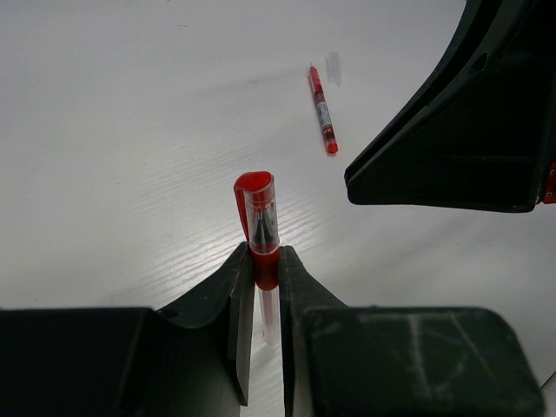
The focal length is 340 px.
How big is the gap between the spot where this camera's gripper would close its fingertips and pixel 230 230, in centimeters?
11.1

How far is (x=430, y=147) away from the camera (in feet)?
0.495

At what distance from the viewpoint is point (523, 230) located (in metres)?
0.320

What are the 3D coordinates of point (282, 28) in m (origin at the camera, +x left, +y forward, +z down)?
(-0.003, 0.405, -0.222)

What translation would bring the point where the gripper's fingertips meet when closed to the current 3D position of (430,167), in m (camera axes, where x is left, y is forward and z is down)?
(-0.075, 0.006, -0.037)

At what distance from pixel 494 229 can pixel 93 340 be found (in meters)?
0.354

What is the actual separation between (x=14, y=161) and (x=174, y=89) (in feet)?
0.467

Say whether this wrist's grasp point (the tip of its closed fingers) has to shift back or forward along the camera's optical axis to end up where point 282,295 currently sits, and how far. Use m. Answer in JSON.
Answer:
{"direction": "back", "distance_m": 0.061}

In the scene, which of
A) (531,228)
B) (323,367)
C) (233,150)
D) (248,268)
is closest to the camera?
(323,367)

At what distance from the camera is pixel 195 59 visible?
13.59 inches

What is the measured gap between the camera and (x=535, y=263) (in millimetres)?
302

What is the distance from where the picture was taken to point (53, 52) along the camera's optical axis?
30.9 centimetres

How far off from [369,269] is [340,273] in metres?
0.025

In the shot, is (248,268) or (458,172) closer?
(248,268)

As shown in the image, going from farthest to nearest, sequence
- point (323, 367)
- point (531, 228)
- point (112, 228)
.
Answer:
point (531, 228)
point (112, 228)
point (323, 367)

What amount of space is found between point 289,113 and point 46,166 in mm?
211

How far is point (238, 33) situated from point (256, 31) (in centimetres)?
2.3

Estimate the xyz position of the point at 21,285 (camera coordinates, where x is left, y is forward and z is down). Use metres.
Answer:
(0.160, 0.207, 0.044)

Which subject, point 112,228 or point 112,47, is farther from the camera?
point 112,47

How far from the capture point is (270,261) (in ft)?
0.416

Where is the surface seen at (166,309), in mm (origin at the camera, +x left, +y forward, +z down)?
(26, 78, 22)

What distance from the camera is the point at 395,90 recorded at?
15.32 inches

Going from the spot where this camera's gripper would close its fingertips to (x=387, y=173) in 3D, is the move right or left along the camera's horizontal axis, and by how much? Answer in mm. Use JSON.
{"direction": "right", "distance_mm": 57}

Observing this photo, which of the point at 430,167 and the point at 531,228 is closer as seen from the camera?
the point at 430,167

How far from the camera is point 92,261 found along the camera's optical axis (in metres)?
0.223

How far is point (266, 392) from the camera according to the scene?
0.206 m

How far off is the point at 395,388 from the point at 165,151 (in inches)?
11.01
